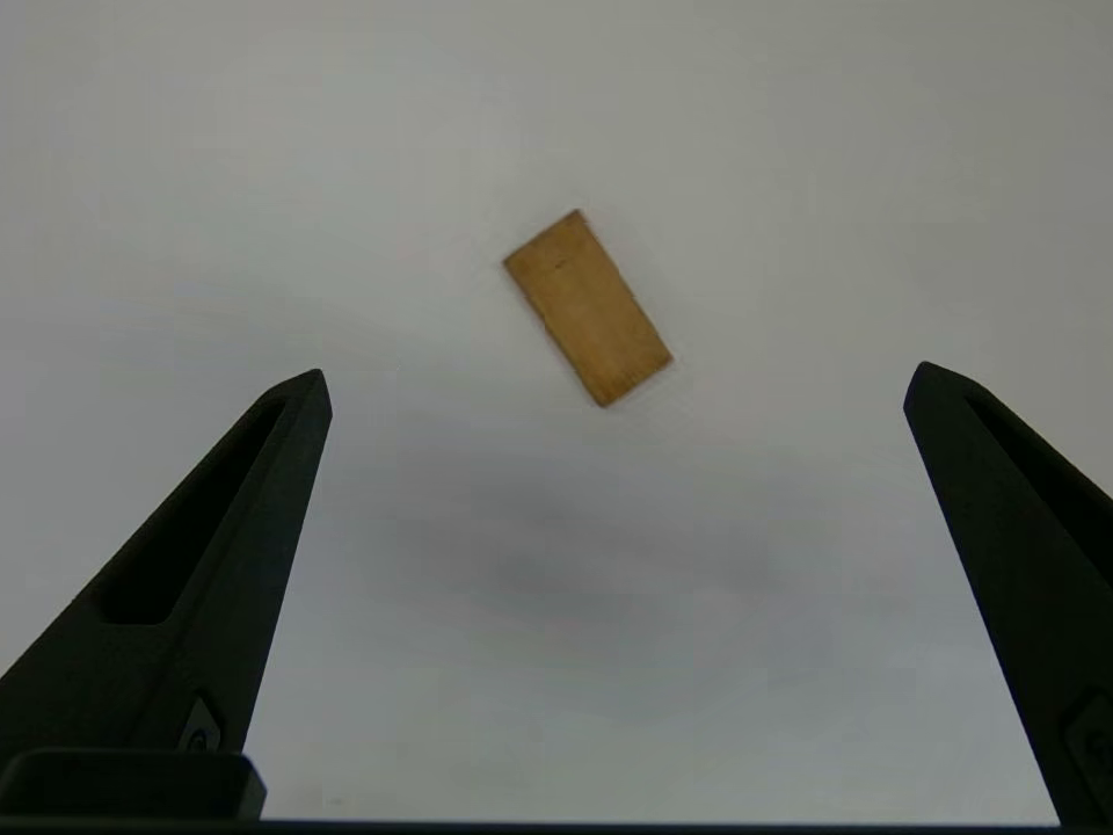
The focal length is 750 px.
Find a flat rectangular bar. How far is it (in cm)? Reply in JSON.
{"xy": [587, 305], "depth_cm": 27.0}
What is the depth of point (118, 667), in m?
0.07
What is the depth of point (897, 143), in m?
0.30
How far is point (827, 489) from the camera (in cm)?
31.0
